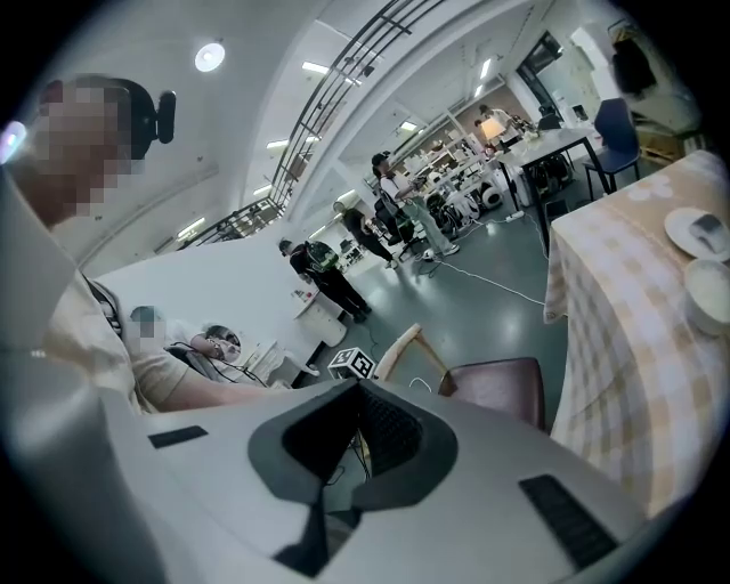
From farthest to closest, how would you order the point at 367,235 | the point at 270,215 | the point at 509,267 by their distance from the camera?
1. the point at 270,215
2. the point at 367,235
3. the point at 509,267

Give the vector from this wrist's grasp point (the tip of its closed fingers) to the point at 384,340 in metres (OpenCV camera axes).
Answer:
(0.273, 0.421, 1.705)

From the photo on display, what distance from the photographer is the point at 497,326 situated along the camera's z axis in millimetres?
963

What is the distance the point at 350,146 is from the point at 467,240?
2.769 metres

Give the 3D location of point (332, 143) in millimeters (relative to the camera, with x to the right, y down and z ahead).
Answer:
(-519, -2880, 2593)

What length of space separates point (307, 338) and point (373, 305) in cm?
115.0

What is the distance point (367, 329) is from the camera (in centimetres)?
226.8

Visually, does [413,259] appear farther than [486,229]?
Yes

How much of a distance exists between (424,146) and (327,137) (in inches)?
70.14

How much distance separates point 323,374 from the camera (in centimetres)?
213.7

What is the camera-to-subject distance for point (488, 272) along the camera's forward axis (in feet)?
4.471

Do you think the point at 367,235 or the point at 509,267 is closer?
the point at 509,267

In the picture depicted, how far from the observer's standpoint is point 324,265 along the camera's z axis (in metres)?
2.072

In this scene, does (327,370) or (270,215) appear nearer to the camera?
(327,370)

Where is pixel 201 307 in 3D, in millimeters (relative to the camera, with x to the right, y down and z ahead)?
(-2027, 140, 1743)

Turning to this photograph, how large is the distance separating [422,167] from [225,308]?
375.3cm

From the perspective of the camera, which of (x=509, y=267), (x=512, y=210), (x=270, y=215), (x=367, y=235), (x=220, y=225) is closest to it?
(x=509, y=267)

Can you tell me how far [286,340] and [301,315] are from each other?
47.0cm

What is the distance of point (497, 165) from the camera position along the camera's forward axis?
2.302 meters

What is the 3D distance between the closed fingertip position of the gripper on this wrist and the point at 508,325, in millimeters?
1259

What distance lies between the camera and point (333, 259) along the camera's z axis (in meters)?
2.115

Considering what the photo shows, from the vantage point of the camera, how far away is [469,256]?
1764mm

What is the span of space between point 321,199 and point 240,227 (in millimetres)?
2421

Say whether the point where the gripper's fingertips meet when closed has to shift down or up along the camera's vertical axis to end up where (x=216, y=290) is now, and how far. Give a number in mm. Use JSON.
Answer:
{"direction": "up", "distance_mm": 136}

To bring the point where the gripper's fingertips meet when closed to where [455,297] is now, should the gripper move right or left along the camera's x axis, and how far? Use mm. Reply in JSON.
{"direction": "right", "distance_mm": 895}

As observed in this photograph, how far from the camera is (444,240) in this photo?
216.6 centimetres

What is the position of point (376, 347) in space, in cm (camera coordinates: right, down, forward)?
(18.1, 55.1, 181.7)
